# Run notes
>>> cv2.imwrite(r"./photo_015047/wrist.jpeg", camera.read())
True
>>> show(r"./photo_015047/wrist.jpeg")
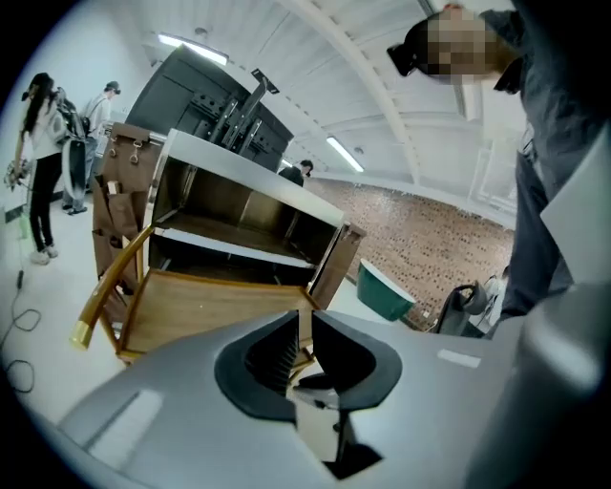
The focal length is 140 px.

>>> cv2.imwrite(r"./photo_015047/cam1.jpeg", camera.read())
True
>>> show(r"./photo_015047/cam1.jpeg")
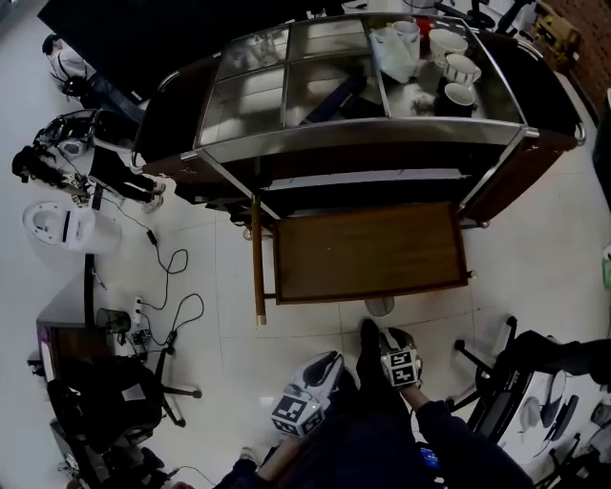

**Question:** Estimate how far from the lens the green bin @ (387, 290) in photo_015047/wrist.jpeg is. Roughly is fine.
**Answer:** 2.3 m.

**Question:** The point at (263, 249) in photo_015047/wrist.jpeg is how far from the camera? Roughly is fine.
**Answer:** 0.6 m.

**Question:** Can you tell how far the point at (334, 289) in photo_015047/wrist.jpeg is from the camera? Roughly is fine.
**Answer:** 0.9 m.

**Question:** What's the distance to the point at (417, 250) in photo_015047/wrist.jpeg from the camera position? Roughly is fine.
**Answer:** 2.6 m.

